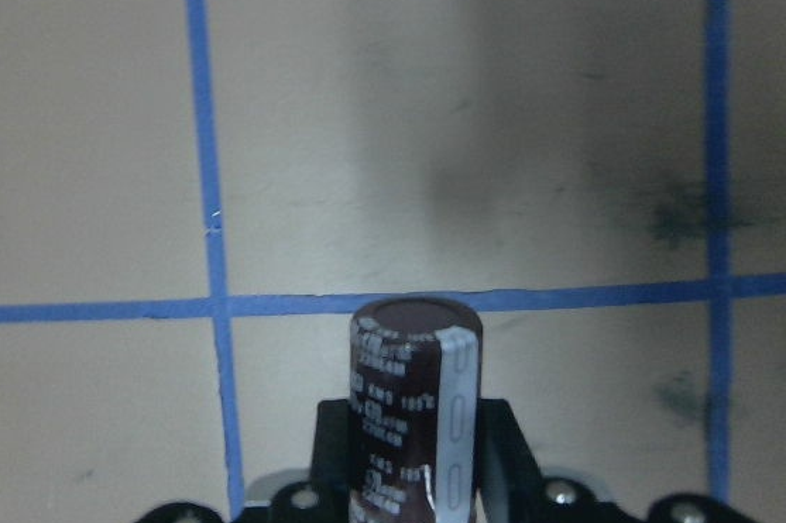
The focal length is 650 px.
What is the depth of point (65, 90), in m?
0.321
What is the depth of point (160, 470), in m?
0.337
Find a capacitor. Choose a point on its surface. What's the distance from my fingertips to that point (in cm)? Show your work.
Where the fingertips would meet: pixel (411, 440), depth ≈ 16.0 cm
Capacitor: pixel (415, 346), depth ≈ 14.5 cm
Ahead = object depth - fingertip depth = 14.5 - 16.0 = -1.5 cm
Right of the fingertips ≈ 0.0 cm
Down from the fingertips ≈ -2.7 cm
Distance = √(ahead² + right² + down²) = √((-1.5)² + 0.0² + (-2.7)²) = 3.1 cm
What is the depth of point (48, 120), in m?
0.324
